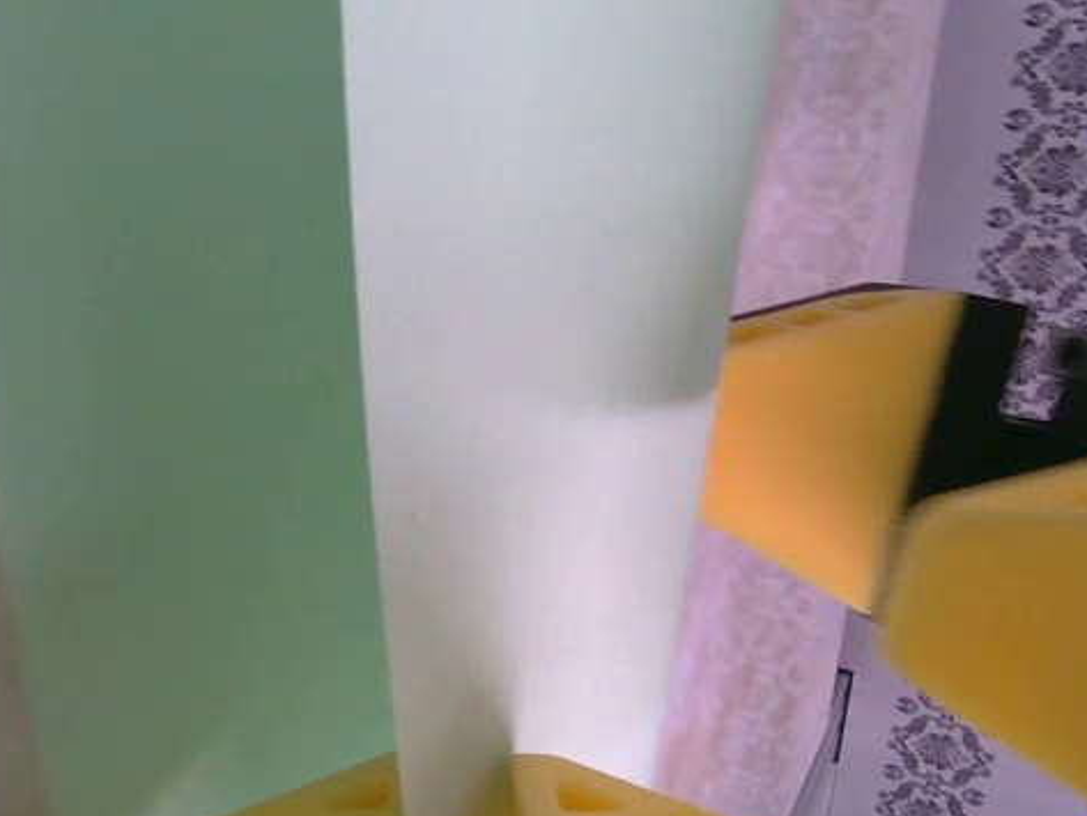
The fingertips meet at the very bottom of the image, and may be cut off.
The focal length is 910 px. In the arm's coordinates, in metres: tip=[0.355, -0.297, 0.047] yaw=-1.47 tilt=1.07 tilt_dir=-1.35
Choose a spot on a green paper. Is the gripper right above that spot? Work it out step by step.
Green paper: pixel (129, 67)
Where the gripper would land: (255, 708)
Gap right in the picture ≈ -0.007 m
Gap up in the picture ≈ 0.070 m
Picture right, in the arm's axes = (cos(yaw), sin(yaw)) = (cos(-1.47), sin(-1.47)) = (0.101, -0.995)
Picture up, in the arm's axes = (-sin(yaw), cos(yaw)) = (0.995, 0.101)
Move = gap right × picture right + gap up × picture up = -0.007 × (0.101, -0.995) + 0.070 × (0.995, 0.101) = (0.069, 0.014) m
Target = tip + move = (0.355, -0.297) + (0.069, 0.014) = (0.424, -0.283) m
Length of the move = √(0.069² + 0.014²) = 0.070 m
Lined up (within 0.02 m)? 0.070 ≥ 0.02, so no
